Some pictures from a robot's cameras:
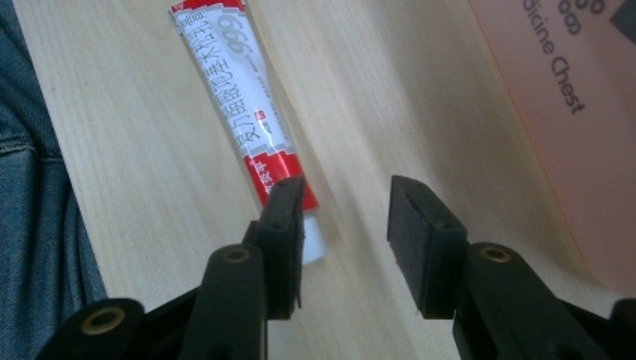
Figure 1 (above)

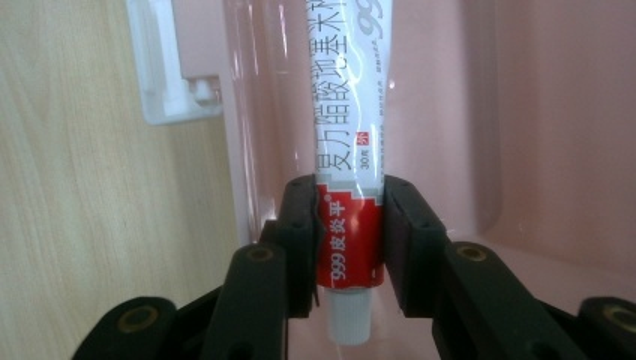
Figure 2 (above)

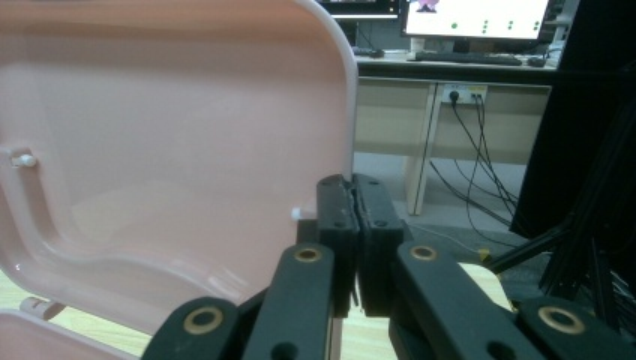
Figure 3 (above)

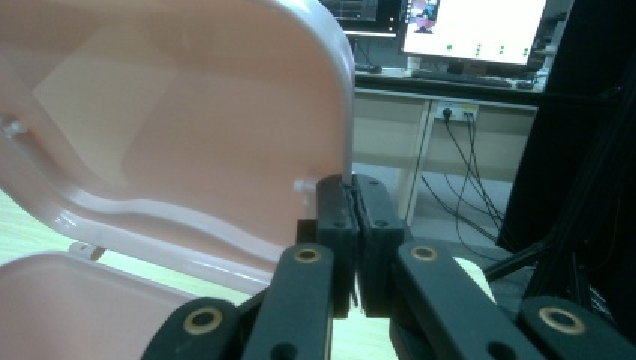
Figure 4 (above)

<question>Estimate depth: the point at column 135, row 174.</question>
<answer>21.0 centimeters.</answer>
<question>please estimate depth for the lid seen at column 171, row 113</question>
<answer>18.5 centimeters.</answer>
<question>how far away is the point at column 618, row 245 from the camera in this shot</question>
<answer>103.5 centimeters.</answer>
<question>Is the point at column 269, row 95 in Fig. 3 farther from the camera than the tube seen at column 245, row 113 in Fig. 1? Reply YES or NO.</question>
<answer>YES.</answer>
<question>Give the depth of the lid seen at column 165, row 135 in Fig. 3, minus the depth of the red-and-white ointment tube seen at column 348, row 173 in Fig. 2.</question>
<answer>10.4 centimeters.</answer>
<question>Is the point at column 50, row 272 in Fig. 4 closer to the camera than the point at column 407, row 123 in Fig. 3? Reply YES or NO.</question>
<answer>YES.</answer>
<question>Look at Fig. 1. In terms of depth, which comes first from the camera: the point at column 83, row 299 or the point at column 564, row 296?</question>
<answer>The point at column 564, row 296.</answer>
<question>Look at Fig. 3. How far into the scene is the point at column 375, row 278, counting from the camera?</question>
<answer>7.7 centimeters.</answer>
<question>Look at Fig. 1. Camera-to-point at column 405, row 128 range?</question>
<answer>14.4 centimeters.</answer>
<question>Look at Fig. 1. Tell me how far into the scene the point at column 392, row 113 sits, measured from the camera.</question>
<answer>14.5 centimeters.</answer>
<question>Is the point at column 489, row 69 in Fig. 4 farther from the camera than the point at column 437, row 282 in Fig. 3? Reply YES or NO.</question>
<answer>YES.</answer>
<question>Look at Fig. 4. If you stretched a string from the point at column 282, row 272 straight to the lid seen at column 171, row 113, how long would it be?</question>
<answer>15.2 centimeters.</answer>
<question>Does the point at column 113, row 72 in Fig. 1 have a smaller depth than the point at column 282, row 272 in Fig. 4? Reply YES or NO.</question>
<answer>NO.</answer>
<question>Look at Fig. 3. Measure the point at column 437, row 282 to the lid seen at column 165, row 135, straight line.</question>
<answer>16.6 centimeters.</answer>
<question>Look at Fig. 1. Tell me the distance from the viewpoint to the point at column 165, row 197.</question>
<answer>14.5 centimeters.</answer>
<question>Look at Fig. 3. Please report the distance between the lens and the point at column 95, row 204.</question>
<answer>20.2 centimeters.</answer>
